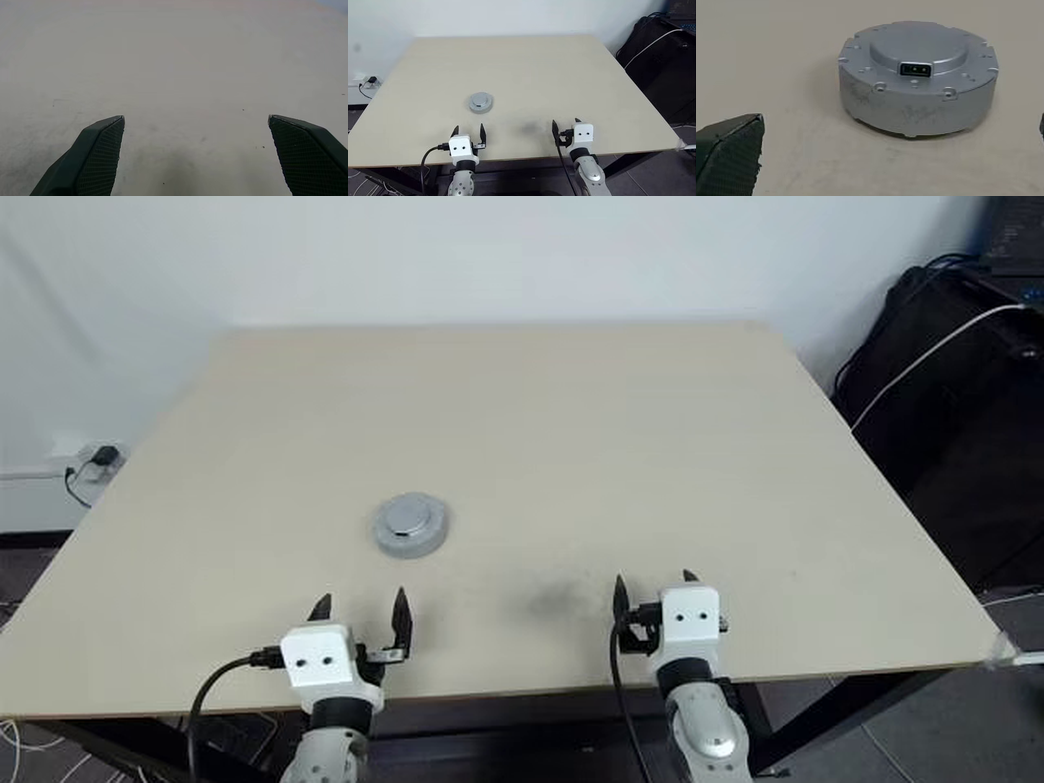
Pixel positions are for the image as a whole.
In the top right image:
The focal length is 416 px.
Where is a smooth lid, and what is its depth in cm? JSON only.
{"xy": [917, 50], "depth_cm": 21.4}
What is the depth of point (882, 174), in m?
0.189
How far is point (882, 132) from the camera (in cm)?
21.7
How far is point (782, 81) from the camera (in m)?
0.258
